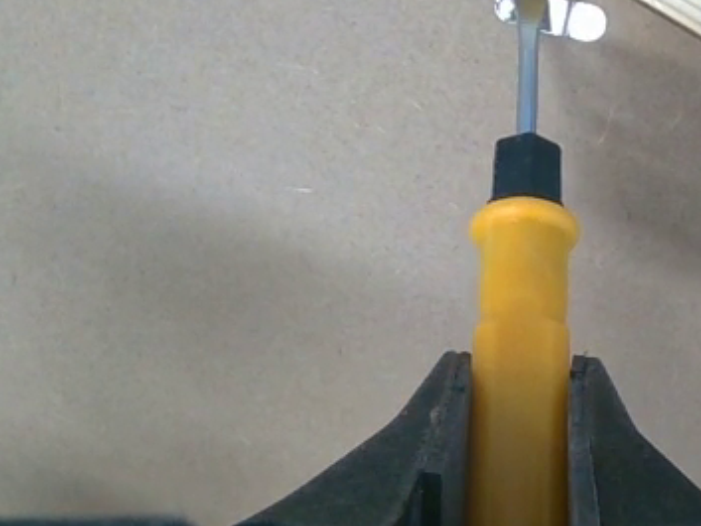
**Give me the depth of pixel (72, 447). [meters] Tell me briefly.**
I'd say 0.262 meters.

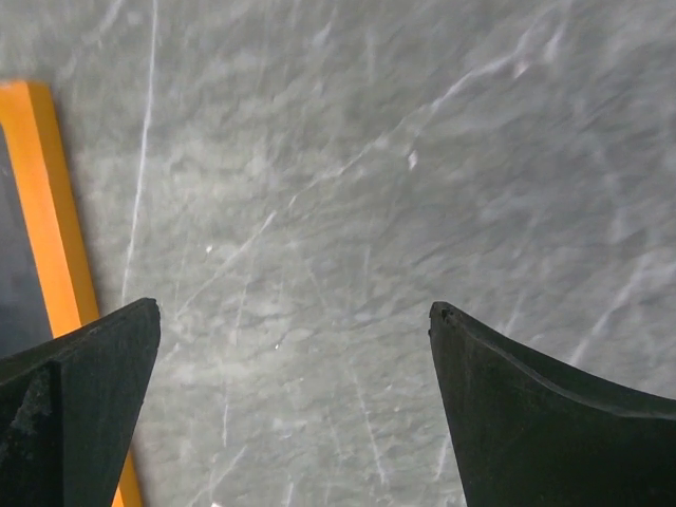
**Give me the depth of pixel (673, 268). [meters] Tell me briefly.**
I'd say 0.266 meters.

